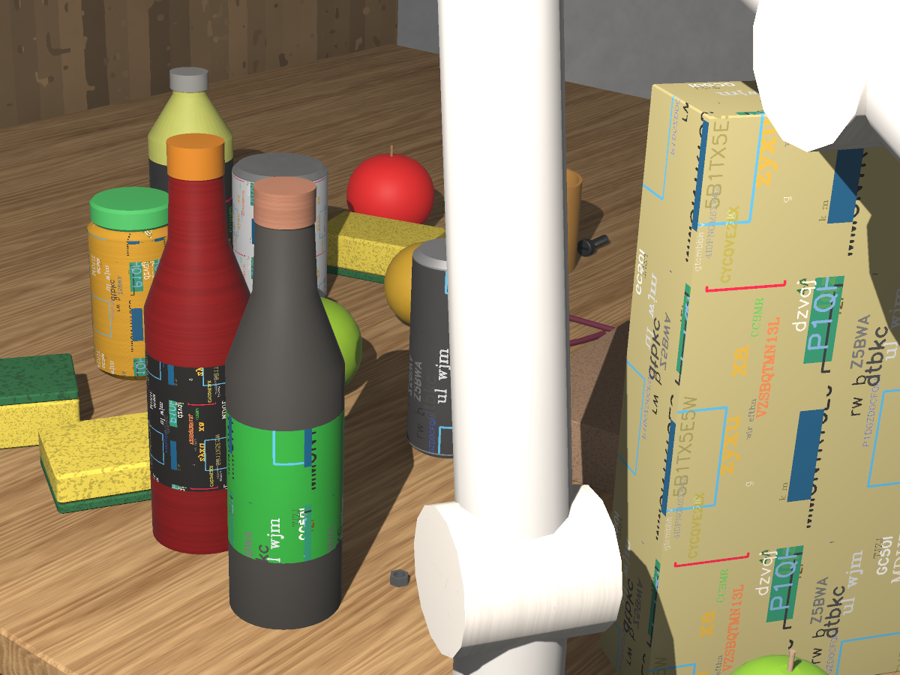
Measured from the camera, the bottle at <285, 425> is 74.2 cm away.
From the look of it, the nut at <399, 577> is 82.9 cm from the camera.
From the camera's viewpoint, the closer of pixel <446, 630> and the bolt at <590, 245> is pixel <446, 630>.
Pixel <376, 178> appears at a camera distance of 132.2 cm.
